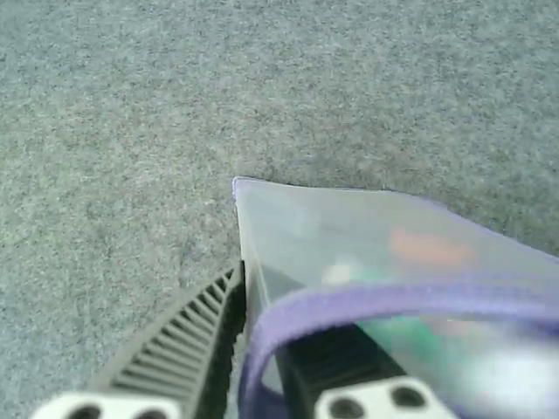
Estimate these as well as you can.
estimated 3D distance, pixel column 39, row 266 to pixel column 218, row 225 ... 126 mm
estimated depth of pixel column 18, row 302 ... 268 mm
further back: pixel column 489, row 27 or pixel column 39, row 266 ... Pixel column 489, row 27
